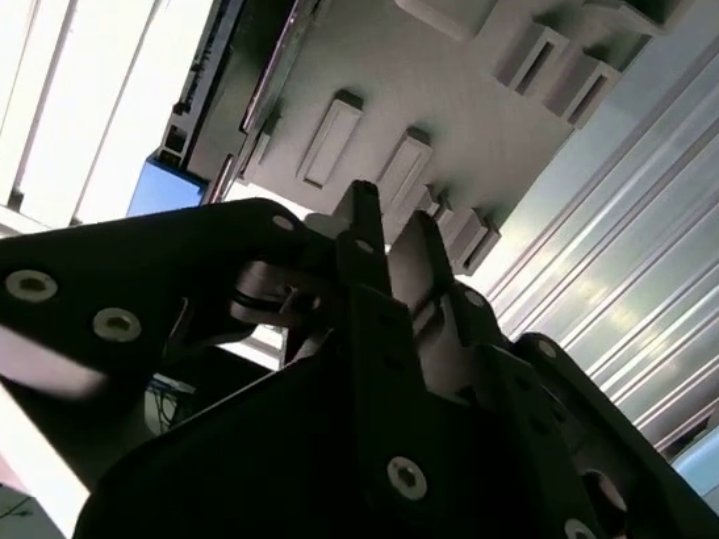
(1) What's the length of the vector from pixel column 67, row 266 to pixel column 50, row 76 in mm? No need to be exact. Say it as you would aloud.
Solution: two hundred eighty-one millimetres
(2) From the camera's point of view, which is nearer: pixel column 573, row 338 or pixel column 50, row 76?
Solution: pixel column 50, row 76
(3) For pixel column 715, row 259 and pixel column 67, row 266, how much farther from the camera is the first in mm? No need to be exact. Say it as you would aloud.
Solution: two hundred ninety-six millimetres
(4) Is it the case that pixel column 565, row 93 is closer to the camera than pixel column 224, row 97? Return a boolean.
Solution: false
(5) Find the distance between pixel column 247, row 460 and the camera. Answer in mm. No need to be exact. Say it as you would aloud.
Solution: sixty-seven millimetres
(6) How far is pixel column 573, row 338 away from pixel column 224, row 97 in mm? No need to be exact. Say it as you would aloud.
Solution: three hundred forty-three millimetres
